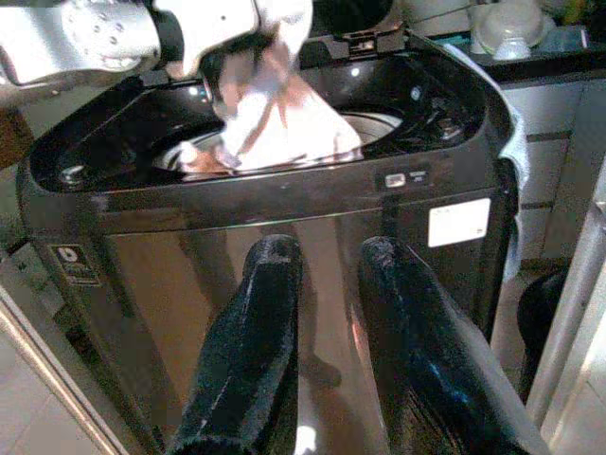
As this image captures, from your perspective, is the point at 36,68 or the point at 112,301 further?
the point at 112,301

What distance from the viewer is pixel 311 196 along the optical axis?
393 mm

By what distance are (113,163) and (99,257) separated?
0.477 ft

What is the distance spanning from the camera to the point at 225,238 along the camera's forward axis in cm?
42.4

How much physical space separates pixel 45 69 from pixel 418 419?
0.995ft

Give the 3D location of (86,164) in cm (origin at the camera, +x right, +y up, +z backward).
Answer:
(-27.7, 7.5, -49.0)

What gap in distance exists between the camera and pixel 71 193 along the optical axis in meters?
0.427

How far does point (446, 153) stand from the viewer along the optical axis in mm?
374

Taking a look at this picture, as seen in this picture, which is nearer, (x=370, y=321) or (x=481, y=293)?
(x=370, y=321)

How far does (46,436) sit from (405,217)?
23.05 inches

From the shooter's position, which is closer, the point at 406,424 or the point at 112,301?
the point at 406,424

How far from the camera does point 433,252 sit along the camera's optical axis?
42.1 cm

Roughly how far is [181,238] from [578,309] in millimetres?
427

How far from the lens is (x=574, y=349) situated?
1.321 ft

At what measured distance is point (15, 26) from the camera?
0.801 feet

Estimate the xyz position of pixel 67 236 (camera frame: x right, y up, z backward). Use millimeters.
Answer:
(-277, -16, -450)

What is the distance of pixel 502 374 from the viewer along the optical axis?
0.063 metres

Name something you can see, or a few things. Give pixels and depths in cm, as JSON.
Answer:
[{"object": "garment", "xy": [285, 124], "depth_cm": 44.6}]
